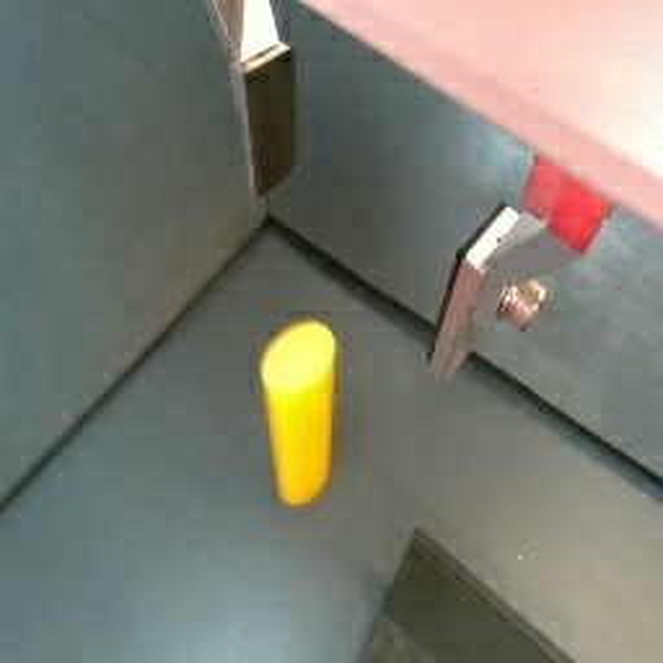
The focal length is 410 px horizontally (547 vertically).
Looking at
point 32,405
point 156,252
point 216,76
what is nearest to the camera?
point 32,405

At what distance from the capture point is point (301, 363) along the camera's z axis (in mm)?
177

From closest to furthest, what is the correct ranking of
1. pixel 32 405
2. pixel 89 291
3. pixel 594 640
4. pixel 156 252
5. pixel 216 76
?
pixel 594 640 → pixel 32 405 → pixel 89 291 → pixel 156 252 → pixel 216 76

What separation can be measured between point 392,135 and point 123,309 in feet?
0.725

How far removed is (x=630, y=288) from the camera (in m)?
0.255

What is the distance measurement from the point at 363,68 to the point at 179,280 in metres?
0.189

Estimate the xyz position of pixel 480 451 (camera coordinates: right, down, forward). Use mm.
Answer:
(104, 59, 269)

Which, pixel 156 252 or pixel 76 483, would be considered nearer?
pixel 76 483

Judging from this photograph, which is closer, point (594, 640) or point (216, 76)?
point (594, 640)

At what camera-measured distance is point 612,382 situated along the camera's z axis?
26.1 centimetres

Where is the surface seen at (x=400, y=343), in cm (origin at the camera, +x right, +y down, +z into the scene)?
(5.8, 0.5, 31.0)

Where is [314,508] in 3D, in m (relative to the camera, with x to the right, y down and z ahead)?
(-0.006, 0.081, 0.249)

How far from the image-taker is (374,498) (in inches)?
9.95

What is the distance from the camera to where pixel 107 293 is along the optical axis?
0.279 meters

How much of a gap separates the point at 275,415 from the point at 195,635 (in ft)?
0.359

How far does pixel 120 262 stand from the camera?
0.284 meters

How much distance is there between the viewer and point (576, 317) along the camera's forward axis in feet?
0.882

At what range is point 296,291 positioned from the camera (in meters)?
0.332

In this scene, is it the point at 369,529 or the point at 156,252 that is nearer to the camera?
the point at 369,529

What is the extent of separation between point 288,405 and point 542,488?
0.183 metres

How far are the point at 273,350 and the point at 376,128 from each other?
0.196 metres

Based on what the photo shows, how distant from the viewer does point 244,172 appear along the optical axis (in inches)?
13.68

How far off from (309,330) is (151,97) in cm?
20.9
